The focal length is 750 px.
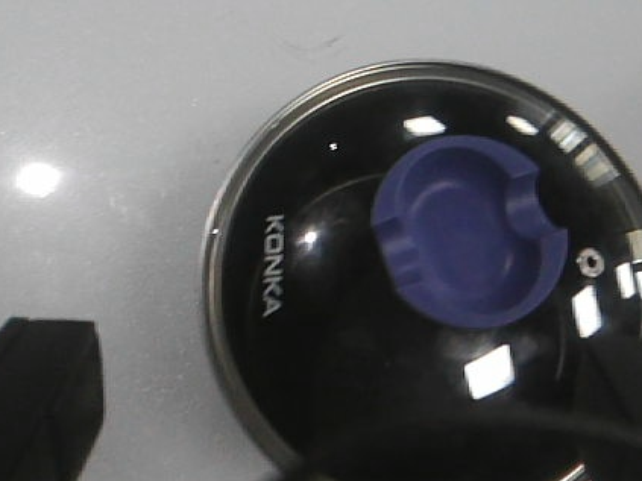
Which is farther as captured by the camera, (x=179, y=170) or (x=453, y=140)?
(x=179, y=170)

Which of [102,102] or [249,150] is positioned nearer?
[249,150]

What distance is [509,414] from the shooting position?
0.866 feet

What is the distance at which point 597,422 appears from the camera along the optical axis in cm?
12.6

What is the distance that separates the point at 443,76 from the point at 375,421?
0.135m

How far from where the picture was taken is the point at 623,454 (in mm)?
122

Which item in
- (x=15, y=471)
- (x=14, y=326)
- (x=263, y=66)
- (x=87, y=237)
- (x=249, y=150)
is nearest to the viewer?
(x=15, y=471)

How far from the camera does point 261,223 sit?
0.909ft

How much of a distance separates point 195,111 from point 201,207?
0.052 m

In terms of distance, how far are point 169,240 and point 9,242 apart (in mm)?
73

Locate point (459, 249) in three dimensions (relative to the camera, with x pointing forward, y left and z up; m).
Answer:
(0.221, -0.041, -0.003)

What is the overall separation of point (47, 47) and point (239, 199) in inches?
7.08

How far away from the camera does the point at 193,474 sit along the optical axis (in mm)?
334

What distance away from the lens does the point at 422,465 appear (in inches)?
10.16

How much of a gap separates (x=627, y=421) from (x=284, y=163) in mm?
187

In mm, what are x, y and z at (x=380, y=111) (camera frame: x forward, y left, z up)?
(299, -24, 52)

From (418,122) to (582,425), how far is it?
0.623 feet

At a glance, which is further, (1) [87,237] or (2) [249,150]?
(1) [87,237]

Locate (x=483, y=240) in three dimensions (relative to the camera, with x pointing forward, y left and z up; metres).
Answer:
(0.223, -0.049, 0.000)

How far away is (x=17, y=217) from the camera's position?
363mm

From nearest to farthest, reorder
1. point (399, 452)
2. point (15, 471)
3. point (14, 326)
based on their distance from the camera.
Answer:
point (15, 471)
point (14, 326)
point (399, 452)

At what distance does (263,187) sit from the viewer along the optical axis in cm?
28.2

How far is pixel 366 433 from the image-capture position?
0.853ft
